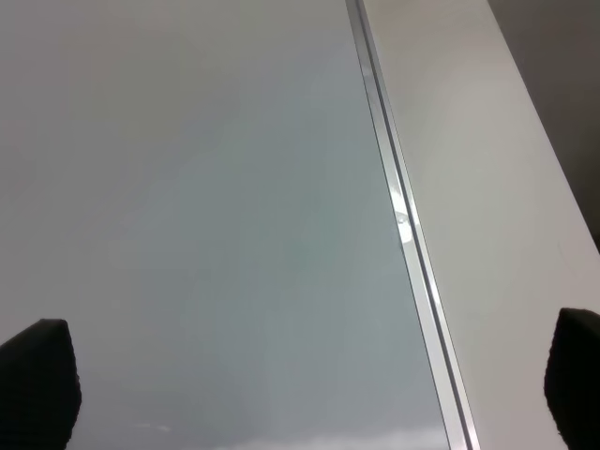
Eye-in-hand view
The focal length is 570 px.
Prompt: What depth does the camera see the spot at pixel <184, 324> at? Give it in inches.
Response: about 15.9 inches

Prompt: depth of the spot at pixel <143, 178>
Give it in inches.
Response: about 18.8 inches

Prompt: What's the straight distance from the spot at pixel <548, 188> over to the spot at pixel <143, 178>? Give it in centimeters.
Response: about 33.2 centimeters

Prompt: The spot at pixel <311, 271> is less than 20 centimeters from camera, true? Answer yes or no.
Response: no

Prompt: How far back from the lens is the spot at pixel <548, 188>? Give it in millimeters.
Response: about 468 millimeters

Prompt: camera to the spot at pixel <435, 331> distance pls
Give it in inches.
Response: about 15.9 inches

